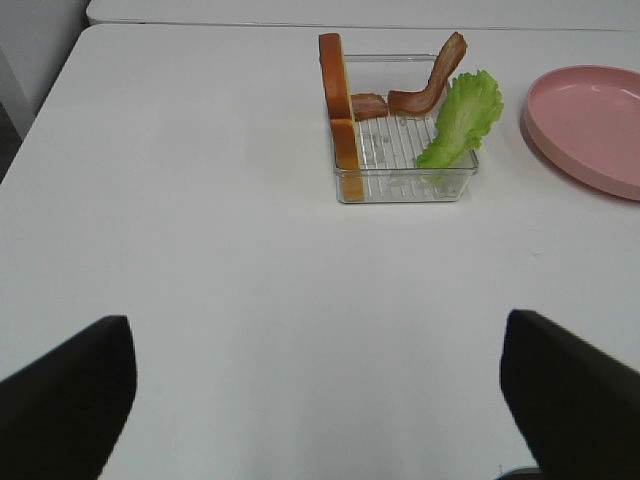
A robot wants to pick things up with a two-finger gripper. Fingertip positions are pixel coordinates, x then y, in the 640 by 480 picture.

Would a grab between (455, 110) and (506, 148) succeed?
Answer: No

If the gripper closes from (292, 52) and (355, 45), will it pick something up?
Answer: No

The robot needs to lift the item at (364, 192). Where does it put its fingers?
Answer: [[301, 116], [374, 112]]

